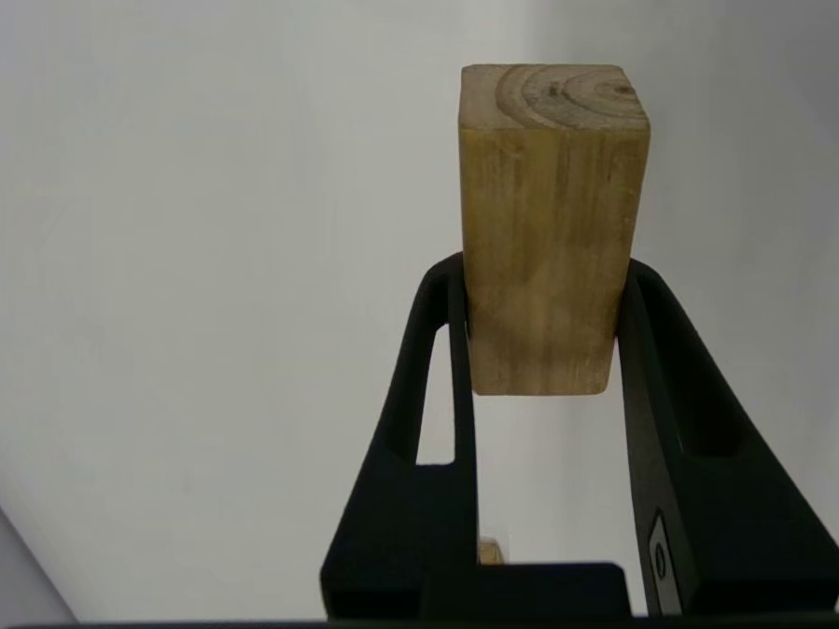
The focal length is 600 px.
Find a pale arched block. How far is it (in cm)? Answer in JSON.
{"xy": [553, 189], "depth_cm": 9.9}
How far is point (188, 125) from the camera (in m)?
0.214
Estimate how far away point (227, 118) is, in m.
0.210
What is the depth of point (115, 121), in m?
0.219
